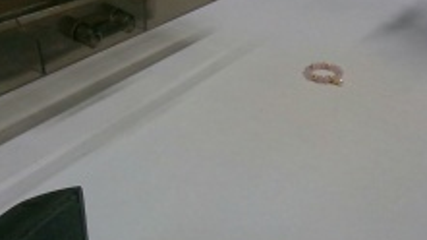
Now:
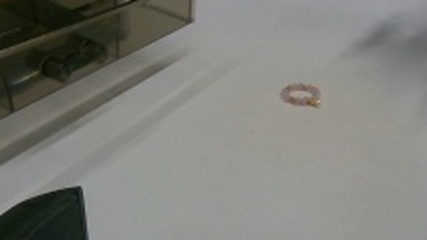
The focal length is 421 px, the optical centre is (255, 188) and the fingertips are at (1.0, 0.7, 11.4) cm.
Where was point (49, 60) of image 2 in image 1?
[80, 26]
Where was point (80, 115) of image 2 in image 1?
[107, 85]
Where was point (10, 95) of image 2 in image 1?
[43, 61]
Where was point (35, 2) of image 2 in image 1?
out of view
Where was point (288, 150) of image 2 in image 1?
[310, 125]
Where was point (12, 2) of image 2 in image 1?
out of view
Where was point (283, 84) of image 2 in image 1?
[306, 63]
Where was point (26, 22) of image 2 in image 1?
out of view
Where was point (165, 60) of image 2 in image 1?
[190, 38]
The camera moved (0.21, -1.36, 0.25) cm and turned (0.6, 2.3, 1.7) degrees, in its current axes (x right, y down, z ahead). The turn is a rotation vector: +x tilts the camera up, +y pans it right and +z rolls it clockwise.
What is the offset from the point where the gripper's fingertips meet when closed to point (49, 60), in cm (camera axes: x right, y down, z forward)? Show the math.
Same point in image 1: (80, 26)
Lens distortion: small
With the camera's turn undone = (80, 26) rotated by (-0.6, -2.3, -1.7) degrees = (56, 34)
Parallax in y = 34 - 60 = -26 px
Pixels from centre = 34 - 188 = -154 px
Depth = (focal length * move down - pixels from centre * move ahead) / parallax = (421 * (-1.36) - (-154) * 0.25) / (-26) = (-572.56 - (-38.5)) / (-26) = -534.06 / (-26) = 20.5 cm
Right of the camera = (x - centre x) * depth / focal length = (49 - 255) * 20.5 / 421 = -10.0 cm
Down from the camera = (y - centre y) * depth / focal length = (60 - 188) * 20.5 / 421 = -6.2 cm
From the fingertips = (right, down, depth) - fingertips = (-10.0, -6.2, 20.5) - (1.0, 0.7, 11.4) = (-11.0, -6.9, 9.1) cm
Between the fingers? no
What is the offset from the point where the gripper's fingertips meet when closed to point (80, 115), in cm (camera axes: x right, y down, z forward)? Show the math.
Same point in image 1: (107, 85)
Lens distortion: small
With the camera's turn undone = (107, 85) rotated by (-0.6, -2.3, -1.7) degrees = (85, 93)
Parallax in y = 93 - 115 = -22 px
Pixels from centre = 93 - 188 = -95 px
Depth = (focal length * move down - pixels from centre * move ahead) / parallax = (421 * (-1.36) - (-95) * 0.25) / (-22) = (-572.56 - (-23.75)) / (-22) = -548.81 / (-22) = 24.9 cm
Right of the camera = (x - centre x) * depth / focal length = (80 - 255) * 24.9 / 421 = -10.4 cm
Down from the camera = (y - centre y) * depth / focal length = (115 - 188) * 24.9 / 421 = -4.3 cm
From the fingertips = (right, down, depth) - fingertips = (-10.4, -4.3, 24.9) - (1.0, 0.7, 11.4) = (-11.4, -5.0, 13.5) cm
Between the fingers? no
